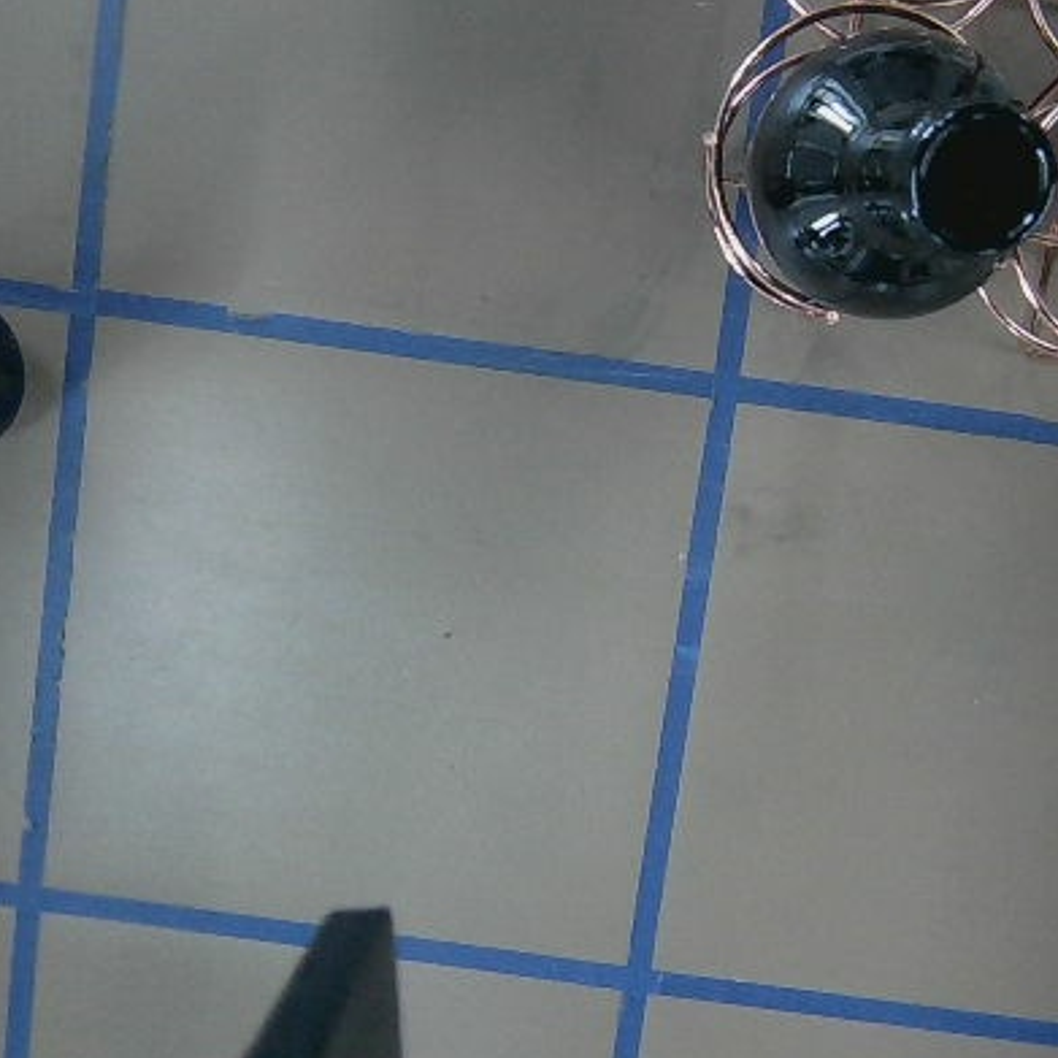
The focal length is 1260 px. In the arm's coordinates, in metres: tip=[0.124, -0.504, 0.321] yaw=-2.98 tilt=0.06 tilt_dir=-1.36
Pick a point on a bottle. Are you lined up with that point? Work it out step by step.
Bottle: pixel (902, 169)
Going straight down, the gripper lands at: (713, 575)
Gap right in the picture ≈ 0.031 m
Gap up in the picture ≈ 0.106 m
Picture right, in the arm's axes = (cos(yaw), sin(yaw)) = (cos(-2.98), sin(-2.98)) = (-0.987, -0.161)
Picture up, in the arm's axes = (-sin(yaw), cos(yaw)) = (0.161, -0.987)
Move = gap right × picture right + gap up × picture up = 0.031 × (-0.987, -0.161) + 0.106 × (0.161, -0.987) = (-0.014, -0.110) m
New position = tip + move = (0.124, -0.504) + (-0.014, -0.110) = (0.110, -0.614) m
Length of the move = √((-0.014)² + (-0.110)²) = 0.111 m
Lined up (within 0.02 m)? 0.111 ≥ 0.02, so no
